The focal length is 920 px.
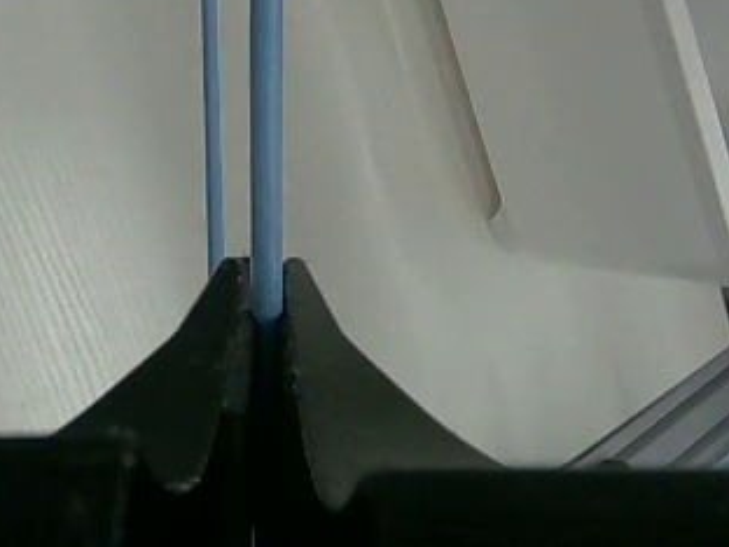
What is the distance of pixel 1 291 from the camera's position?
37.4cm

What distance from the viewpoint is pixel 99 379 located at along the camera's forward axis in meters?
0.402

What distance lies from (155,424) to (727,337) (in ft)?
2.194

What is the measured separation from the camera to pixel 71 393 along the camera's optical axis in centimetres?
39.4

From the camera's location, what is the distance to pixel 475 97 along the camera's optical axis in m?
0.509

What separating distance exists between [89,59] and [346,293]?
0.179 metres

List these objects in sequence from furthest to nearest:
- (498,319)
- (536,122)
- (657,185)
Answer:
(498,319), (536,122), (657,185)

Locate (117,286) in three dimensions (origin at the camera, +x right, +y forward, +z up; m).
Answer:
(-0.111, 0.406, -0.006)

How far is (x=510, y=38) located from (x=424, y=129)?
75 mm

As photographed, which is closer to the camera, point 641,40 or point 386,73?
point 641,40

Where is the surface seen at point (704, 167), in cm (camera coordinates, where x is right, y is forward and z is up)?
(14.2, 39.9, 4.6)

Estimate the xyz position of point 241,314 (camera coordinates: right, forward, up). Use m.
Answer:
(-0.016, 0.118, -0.005)

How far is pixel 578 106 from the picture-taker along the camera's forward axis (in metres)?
0.446

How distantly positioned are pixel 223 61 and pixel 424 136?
0.437ft

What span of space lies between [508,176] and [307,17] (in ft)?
0.464

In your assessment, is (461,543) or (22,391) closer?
(461,543)

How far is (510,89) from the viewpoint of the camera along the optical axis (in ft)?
1.582

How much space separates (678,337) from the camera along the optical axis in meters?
0.657

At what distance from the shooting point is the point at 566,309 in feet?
1.930

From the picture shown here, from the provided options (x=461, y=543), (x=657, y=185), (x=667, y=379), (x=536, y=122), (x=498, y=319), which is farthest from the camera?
(x=667, y=379)

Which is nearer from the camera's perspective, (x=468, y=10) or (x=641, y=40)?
(x=641, y=40)

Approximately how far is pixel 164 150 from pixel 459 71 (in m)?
0.197

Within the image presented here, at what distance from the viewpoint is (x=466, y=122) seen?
0.537 m
